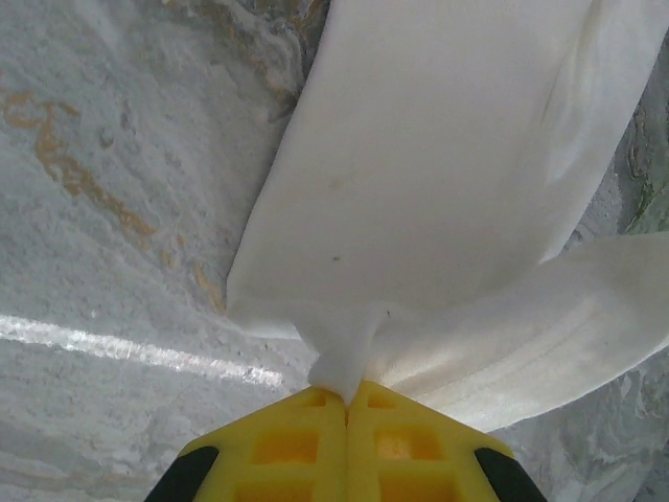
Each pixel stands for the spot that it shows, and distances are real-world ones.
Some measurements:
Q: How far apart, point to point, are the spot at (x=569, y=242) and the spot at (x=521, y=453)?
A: Roughly 8.1 in.
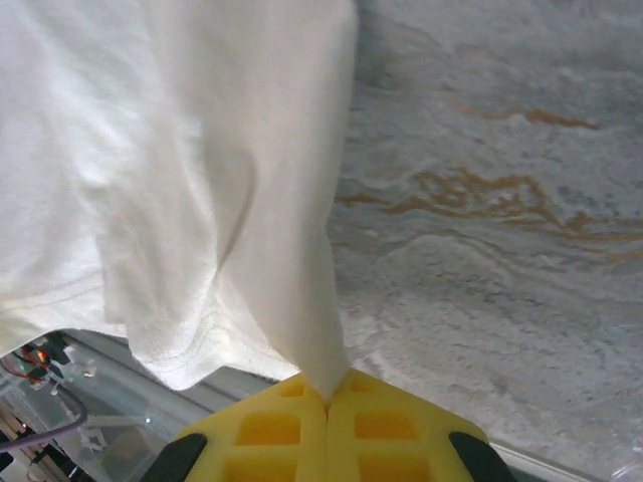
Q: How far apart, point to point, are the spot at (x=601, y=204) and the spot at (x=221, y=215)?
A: Roughly 3.7 in.
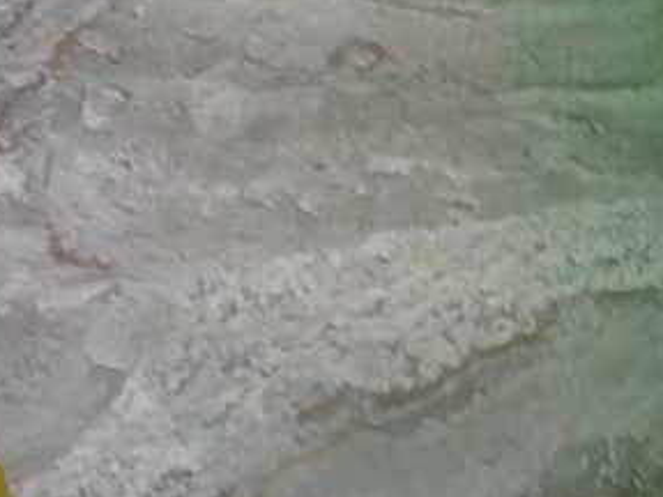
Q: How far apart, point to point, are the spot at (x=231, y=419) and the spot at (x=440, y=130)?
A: Roughly 3.1 in.
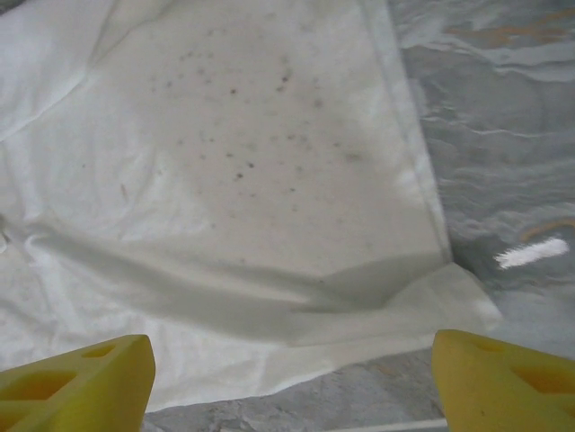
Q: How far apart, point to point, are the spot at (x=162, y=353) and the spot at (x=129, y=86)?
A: Roughly 8.8 in.
